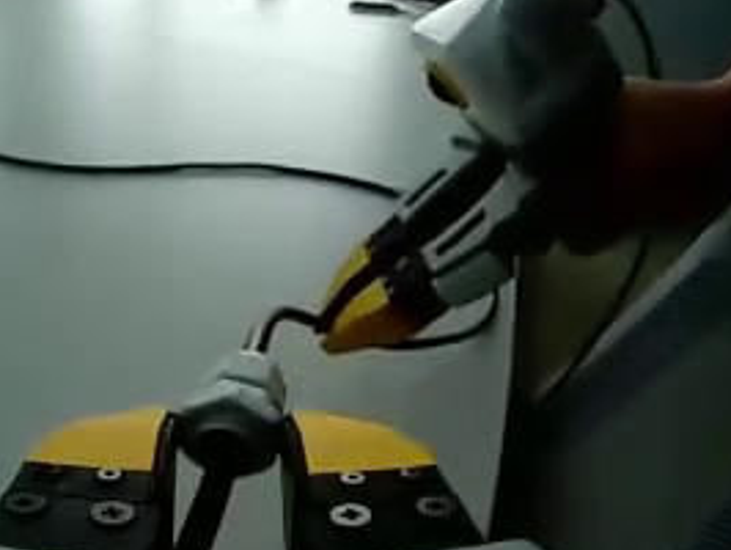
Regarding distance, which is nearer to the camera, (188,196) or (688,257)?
(688,257)

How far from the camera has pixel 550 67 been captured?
205mm

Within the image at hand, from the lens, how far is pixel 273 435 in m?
0.117

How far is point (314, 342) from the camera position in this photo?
1.236 ft

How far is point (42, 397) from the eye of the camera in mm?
286

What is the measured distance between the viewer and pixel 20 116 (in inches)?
21.06

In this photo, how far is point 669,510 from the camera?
0.814 ft

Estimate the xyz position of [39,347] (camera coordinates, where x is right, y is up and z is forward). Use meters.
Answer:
(-0.192, -0.052, 0.312)

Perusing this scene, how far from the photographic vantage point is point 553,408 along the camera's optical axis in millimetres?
354

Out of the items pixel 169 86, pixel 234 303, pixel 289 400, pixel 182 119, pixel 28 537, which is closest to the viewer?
pixel 28 537

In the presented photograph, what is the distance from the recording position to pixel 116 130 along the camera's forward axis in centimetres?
54.8

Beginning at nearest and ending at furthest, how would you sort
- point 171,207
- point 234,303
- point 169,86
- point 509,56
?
point 509,56, point 234,303, point 171,207, point 169,86

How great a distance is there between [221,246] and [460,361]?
198mm

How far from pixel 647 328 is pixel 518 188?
13.6 cm

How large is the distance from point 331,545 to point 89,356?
29.1cm

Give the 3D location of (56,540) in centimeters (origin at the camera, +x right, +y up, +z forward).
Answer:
(-4.0, -4.0, 6.8)

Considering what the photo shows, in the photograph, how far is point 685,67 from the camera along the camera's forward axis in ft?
6.619

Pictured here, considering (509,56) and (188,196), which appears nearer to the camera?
(509,56)

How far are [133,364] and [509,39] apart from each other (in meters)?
0.268

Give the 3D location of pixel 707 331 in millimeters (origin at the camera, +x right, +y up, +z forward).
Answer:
(185, -39, 274)

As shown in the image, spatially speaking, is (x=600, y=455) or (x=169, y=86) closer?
(x=600, y=455)

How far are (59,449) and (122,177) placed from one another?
0.441m
